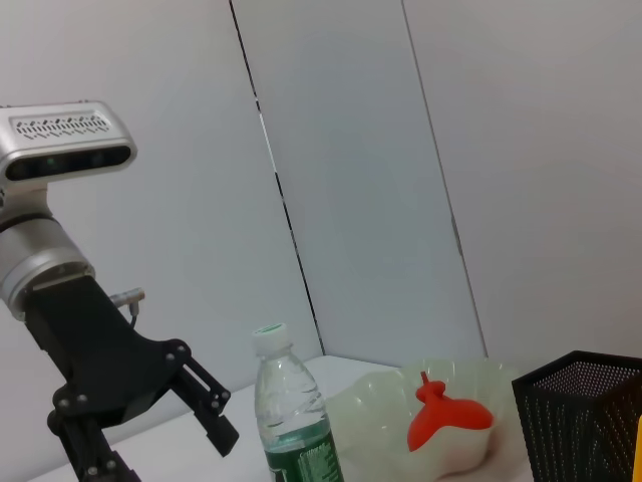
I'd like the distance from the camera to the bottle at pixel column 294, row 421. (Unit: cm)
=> About 50.3 centimeters from the camera.
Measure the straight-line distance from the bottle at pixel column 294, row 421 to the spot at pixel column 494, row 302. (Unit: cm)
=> Best guess: 30.8 centimeters.
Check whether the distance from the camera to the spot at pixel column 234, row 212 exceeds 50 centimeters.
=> yes
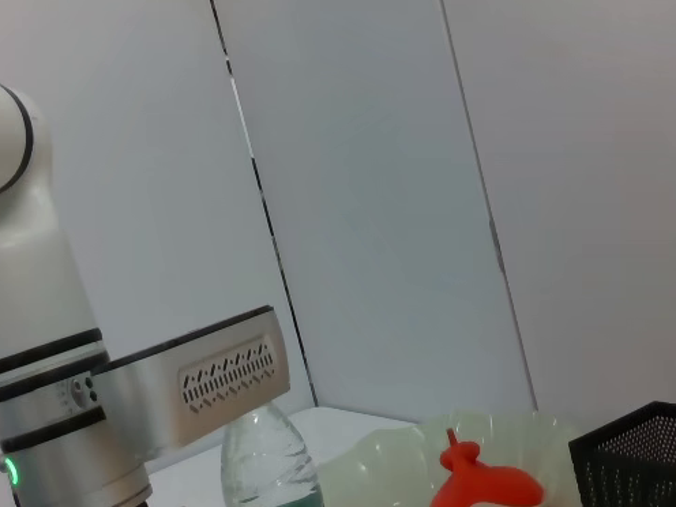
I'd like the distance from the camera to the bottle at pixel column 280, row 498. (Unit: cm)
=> About 50.4 centimeters from the camera.
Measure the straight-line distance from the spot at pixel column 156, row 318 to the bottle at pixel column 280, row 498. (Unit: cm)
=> Best guess: 52.3 centimeters.
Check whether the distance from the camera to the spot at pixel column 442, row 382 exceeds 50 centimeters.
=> yes
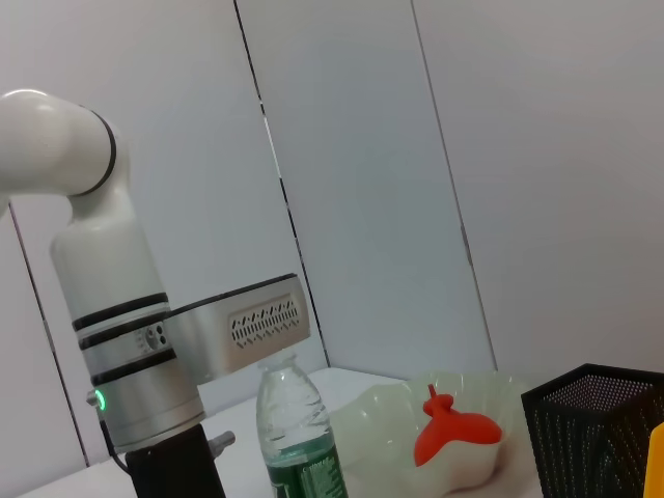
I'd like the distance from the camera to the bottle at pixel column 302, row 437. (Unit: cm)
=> About 50.4 centimeters from the camera.
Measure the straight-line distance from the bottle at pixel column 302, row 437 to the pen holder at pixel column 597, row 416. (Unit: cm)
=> Best guess: 22.5 centimeters.
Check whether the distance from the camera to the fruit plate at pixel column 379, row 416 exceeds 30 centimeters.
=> yes
